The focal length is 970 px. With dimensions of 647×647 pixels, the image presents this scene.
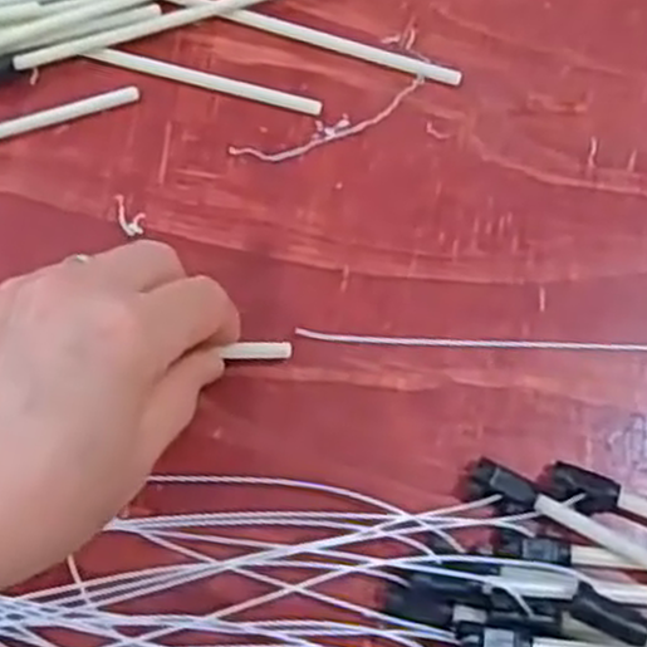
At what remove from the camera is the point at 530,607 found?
331 mm

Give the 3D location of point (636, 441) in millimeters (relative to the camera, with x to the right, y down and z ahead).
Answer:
(113, 41, 357)

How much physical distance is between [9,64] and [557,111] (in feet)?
0.758

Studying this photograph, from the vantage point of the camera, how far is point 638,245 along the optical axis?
37.7 cm

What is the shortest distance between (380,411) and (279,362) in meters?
0.041

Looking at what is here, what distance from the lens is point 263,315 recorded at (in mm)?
371

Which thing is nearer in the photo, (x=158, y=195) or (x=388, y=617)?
(x=388, y=617)

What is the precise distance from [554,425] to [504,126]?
12.4 centimetres

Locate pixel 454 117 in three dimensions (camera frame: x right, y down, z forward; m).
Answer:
(0.055, -0.087, 0.397)

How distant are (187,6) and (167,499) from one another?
0.666ft

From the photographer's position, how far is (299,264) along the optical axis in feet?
1.244

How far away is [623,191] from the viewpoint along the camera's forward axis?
385mm

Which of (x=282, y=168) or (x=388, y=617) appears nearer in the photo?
(x=388, y=617)

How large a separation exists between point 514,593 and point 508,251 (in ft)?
0.414

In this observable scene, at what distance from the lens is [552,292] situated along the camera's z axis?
1.231 ft

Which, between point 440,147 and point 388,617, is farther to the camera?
point 440,147

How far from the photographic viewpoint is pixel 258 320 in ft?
1.214

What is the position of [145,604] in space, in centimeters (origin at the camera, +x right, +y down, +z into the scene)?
(-6.1, 9.4, 34.4)

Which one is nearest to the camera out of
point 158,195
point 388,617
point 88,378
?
point 88,378

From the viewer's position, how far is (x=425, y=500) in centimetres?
35.4

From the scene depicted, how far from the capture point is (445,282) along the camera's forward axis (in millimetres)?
378

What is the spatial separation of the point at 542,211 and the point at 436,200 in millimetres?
42

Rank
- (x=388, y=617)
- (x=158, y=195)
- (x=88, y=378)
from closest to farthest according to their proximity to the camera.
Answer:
(x=88, y=378), (x=388, y=617), (x=158, y=195)
